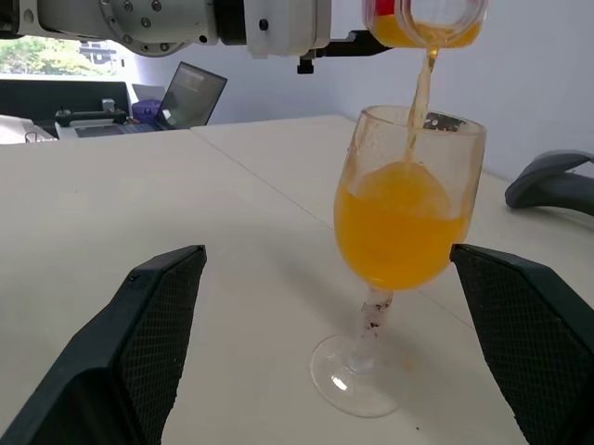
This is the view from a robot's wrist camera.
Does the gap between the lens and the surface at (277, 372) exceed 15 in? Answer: no
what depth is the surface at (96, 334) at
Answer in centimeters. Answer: 6.1 cm
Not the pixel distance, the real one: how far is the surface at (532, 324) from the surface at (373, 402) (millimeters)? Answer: 189 mm
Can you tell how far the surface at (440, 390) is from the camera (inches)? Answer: 9.6 in
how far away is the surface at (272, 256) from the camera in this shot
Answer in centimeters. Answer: 36.2 cm
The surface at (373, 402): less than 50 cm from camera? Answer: yes
